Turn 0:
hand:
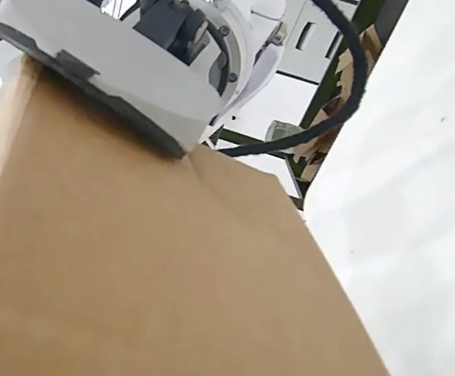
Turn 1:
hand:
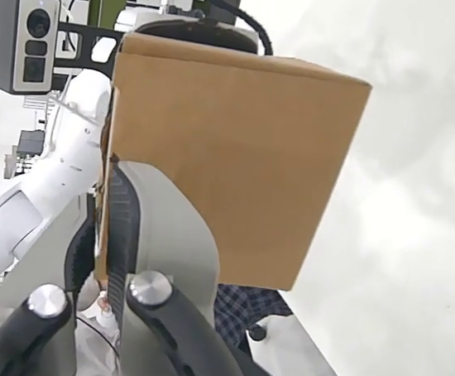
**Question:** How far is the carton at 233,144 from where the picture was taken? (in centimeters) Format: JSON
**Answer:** {"result_cm": 15.2}

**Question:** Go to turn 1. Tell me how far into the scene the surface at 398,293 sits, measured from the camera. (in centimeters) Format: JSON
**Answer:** {"result_cm": 36.3}

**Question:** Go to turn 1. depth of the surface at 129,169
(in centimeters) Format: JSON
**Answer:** {"result_cm": 11.4}

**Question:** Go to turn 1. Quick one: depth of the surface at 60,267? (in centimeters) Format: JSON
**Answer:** {"result_cm": 8.8}

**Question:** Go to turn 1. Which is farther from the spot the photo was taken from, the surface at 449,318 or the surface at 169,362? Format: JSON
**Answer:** {"result": "surface at 449,318"}

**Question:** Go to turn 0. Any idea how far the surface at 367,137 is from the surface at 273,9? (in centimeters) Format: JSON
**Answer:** {"result_cm": 30.7}

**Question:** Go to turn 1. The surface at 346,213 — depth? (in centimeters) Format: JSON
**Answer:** {"result_cm": 41.5}

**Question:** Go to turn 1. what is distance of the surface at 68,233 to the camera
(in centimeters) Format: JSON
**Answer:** {"result_cm": 10.0}

